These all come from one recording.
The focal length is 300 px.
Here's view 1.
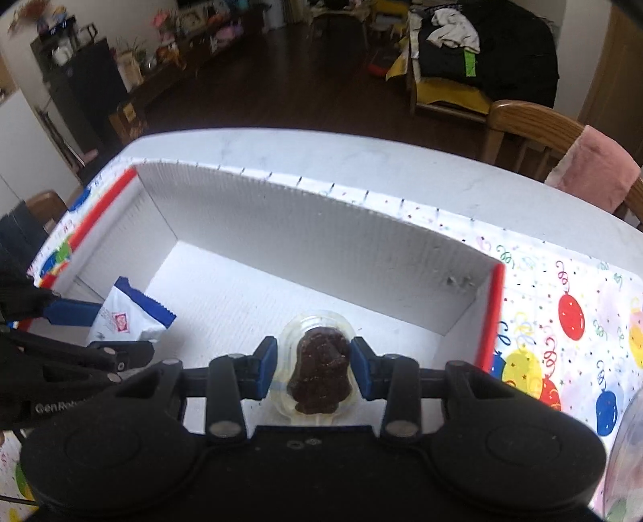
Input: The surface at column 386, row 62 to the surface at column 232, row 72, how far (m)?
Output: about 1.41 m
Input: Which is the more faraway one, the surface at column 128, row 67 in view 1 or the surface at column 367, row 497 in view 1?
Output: the surface at column 128, row 67 in view 1
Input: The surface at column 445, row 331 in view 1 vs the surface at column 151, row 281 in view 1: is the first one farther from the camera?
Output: no
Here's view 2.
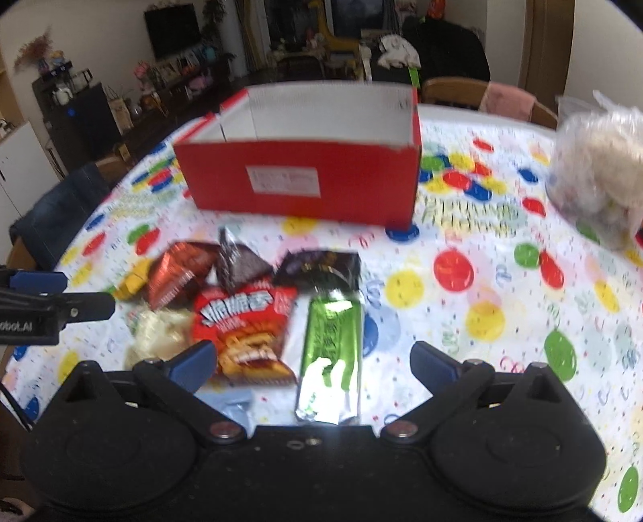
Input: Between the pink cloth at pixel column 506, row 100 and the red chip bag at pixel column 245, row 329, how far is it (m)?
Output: about 0.90 m
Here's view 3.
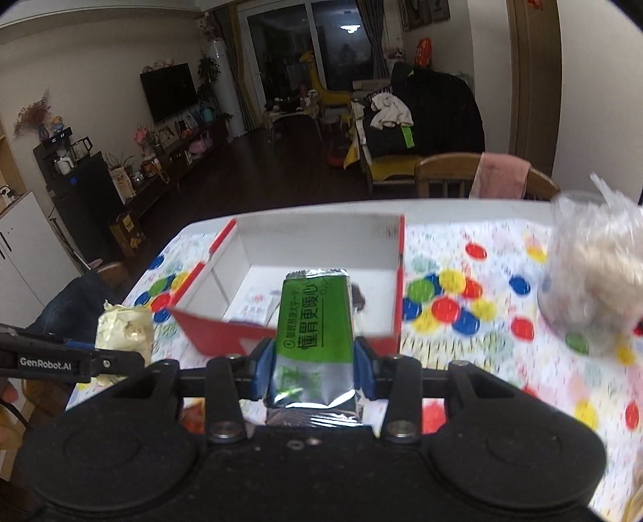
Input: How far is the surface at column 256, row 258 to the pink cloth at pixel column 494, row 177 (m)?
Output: about 0.69 m
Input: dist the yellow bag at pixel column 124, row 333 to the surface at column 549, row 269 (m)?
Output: about 0.51 m
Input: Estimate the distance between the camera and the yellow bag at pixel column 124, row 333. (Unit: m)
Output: about 0.19 m
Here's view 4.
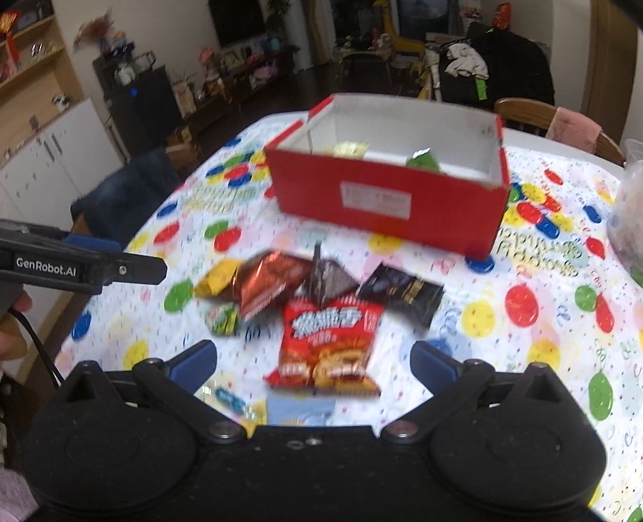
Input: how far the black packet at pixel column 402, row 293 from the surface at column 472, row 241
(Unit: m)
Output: about 0.11 m
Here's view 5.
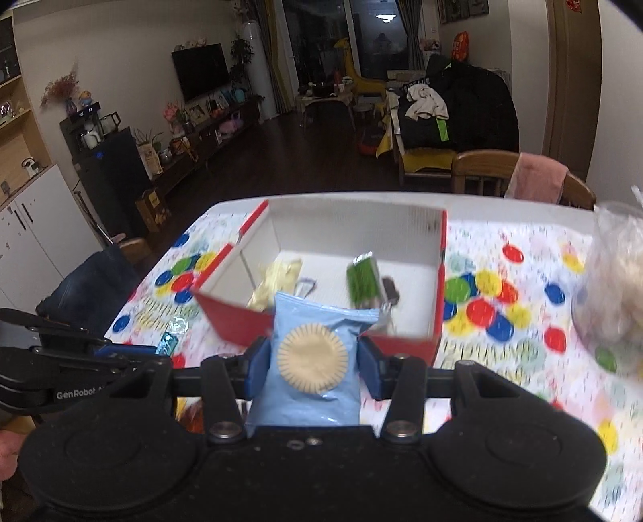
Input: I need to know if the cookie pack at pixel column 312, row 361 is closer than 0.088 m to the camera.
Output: no
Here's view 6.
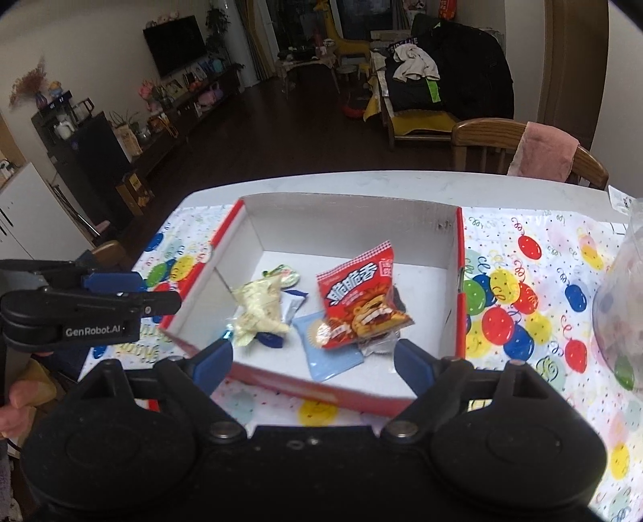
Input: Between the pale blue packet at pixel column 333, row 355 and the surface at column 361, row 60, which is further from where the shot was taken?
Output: the surface at column 361, row 60
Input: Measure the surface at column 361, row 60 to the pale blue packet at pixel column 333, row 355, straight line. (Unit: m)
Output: about 4.45 m
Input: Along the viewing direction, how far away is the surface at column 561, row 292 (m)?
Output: about 0.31 m
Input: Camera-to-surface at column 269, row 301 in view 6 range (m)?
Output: about 0.33 m
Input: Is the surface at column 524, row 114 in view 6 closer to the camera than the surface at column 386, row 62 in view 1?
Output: yes
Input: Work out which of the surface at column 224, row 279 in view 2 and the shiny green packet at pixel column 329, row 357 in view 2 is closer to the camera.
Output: the shiny green packet at pixel column 329, row 357 in view 2
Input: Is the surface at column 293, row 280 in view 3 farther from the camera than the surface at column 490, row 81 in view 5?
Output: no
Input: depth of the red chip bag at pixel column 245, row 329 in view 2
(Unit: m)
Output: about 0.23 m
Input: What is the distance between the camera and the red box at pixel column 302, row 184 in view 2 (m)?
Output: about 0.31 m
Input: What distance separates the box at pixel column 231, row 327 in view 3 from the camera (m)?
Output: about 0.32 m
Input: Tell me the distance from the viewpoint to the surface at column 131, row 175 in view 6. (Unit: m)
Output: about 1.94 m
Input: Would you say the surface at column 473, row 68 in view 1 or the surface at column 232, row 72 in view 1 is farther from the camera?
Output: the surface at column 232, row 72 in view 1
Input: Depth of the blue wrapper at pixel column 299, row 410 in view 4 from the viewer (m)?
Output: about 0.23 m
